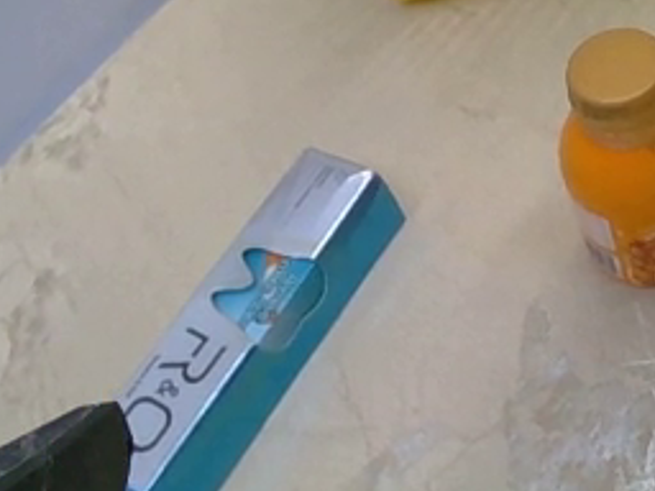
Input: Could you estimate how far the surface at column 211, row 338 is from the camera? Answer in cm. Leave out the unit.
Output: 47.3
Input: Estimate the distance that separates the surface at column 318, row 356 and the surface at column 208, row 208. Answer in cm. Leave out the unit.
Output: 12.9
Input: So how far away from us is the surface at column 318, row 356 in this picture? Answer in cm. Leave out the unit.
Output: 49.2
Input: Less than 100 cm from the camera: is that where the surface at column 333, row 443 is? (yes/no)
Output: Yes
